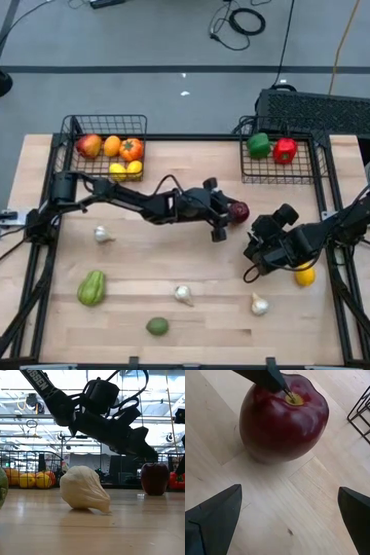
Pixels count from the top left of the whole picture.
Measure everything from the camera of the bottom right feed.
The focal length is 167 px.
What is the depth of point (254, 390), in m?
0.116
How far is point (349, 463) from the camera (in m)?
0.210
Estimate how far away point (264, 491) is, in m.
0.167
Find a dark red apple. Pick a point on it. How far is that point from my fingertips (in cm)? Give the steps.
Where the fingertips would meet: at (292, 491), depth ~ 10.9 cm
Dark red apple: at (283, 416), depth ~ 11.1 cm
Ahead = object depth - fingertip depth = 11.1 - 10.9 = 0.2 cm
Right of the fingertips ~ -0.6 cm
Down from the fingertips ~ -5.0 cm
Straight-line distance = sqrt(ahead**2 + right**2 + down**2) = sqrt(0.2**2 + (-0.6)**2 + (-5.0)**2) = 5.0 cm
